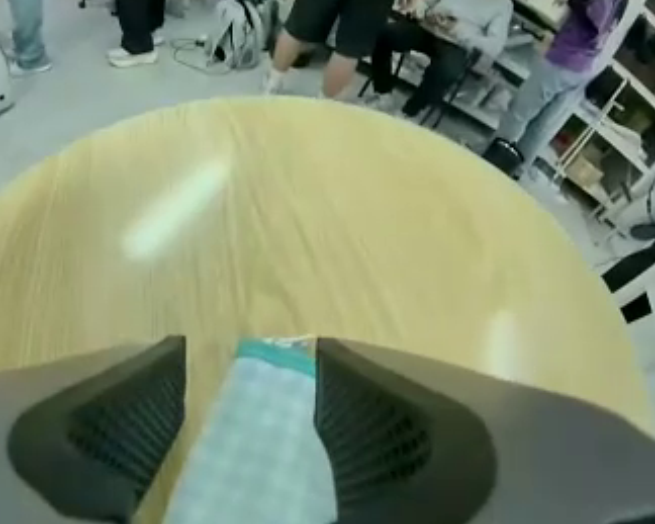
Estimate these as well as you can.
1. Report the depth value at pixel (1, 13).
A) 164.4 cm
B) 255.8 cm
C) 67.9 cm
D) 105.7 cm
D
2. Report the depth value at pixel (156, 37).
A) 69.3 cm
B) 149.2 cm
B
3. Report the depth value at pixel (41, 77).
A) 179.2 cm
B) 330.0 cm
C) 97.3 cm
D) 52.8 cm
C
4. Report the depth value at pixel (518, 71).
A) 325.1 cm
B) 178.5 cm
B
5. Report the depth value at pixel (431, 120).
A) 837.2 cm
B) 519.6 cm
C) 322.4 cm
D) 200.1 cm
D
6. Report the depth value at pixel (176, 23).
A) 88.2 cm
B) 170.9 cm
B
